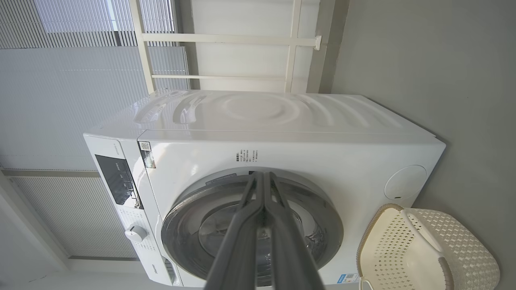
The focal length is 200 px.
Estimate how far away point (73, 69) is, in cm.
110.1
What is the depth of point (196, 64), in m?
1.09
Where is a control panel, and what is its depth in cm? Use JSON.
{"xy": [118, 181], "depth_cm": 44.7}
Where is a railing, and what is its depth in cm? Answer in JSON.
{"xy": [226, 38], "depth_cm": 99.9}
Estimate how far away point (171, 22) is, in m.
0.96
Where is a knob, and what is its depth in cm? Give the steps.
Position in the image: (135, 233)
Endpoints: (127, 228), (144, 238)
Span in the image = sqrt((144 - 127)^2 + (238 - 228)^2) = 20 px
True span: about 5.3 cm
Distance = focal length * true span / span in the image = 200 * 5.3 / 20 = 53.0 cm
